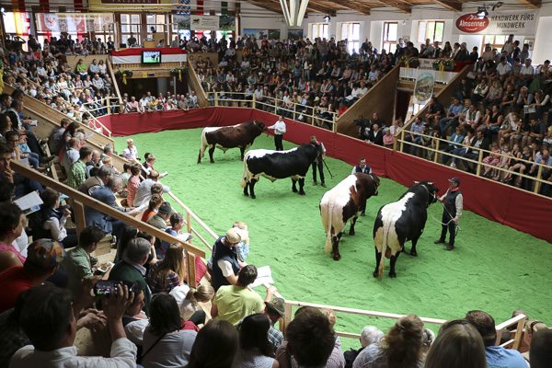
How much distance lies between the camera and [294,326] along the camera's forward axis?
9.75 feet

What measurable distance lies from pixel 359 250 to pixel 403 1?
15937 millimetres

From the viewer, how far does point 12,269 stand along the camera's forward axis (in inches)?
126

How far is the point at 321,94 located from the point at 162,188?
13750mm

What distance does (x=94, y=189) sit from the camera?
7.09 meters

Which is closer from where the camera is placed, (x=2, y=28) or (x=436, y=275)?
(x=436, y=275)

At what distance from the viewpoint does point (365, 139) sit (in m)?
16.5

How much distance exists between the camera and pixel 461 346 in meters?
2.43

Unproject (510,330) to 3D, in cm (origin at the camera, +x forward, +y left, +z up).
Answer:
(580, -289, -181)

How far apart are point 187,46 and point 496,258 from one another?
21454 mm

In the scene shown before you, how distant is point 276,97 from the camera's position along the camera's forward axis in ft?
70.2

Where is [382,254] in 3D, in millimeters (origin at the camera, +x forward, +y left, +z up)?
(8484, -1921, -1272)

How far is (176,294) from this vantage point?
459 centimetres

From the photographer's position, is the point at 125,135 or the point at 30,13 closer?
the point at 125,135

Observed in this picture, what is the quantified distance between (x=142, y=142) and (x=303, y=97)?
7.06 m

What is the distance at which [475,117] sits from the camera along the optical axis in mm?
14016

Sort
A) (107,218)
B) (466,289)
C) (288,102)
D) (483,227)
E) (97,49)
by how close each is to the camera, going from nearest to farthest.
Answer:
(107,218), (466,289), (483,227), (288,102), (97,49)

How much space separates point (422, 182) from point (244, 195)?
5.24 m

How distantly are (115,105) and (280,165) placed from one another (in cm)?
1086

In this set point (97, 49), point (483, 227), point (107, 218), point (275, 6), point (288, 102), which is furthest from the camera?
point (275, 6)

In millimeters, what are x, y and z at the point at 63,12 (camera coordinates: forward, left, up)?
(25344, 11499, 9264)

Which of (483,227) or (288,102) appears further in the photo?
(288,102)

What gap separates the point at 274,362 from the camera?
331cm
